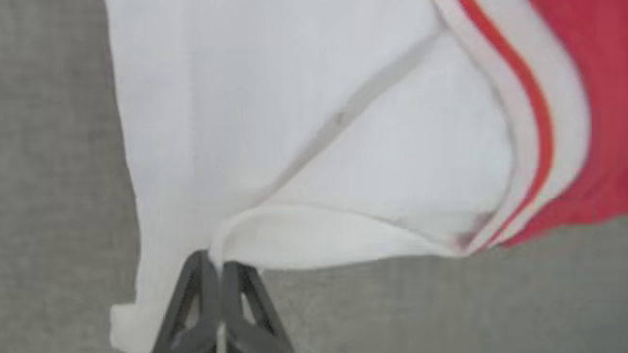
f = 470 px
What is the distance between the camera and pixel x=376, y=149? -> roughly 147 mm
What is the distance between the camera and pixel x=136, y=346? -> roughly 138 mm
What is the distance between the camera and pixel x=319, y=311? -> roughly 172 mm
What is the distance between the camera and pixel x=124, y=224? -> roughly 128 mm
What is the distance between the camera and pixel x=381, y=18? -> roughly 141 mm
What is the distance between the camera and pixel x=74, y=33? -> roughly 114 mm
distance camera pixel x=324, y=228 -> roughly 144 mm
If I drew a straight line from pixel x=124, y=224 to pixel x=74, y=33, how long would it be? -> roughly 54 mm
